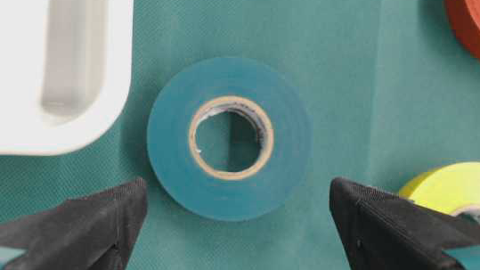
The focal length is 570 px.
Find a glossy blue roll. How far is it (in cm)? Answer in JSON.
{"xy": [215, 198], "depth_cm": 24.3}
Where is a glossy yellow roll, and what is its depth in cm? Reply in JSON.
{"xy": [474, 192], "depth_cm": 25.4}
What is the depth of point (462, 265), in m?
0.091
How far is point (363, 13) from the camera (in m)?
0.277
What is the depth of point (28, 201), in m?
0.251
